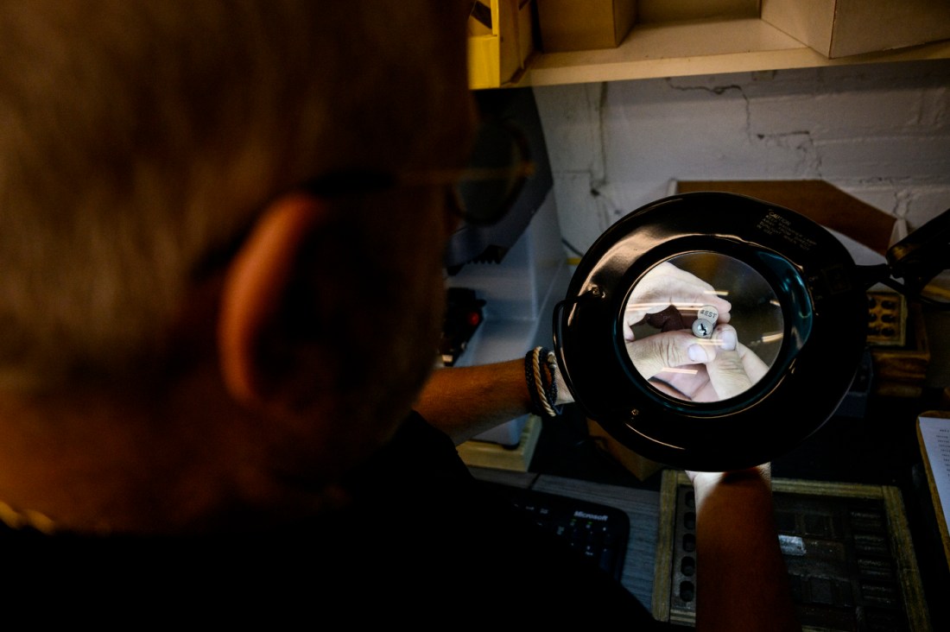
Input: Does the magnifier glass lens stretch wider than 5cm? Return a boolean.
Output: True
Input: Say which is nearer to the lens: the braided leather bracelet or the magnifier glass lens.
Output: magnifier glass lens
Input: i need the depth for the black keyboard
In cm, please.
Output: 67.4
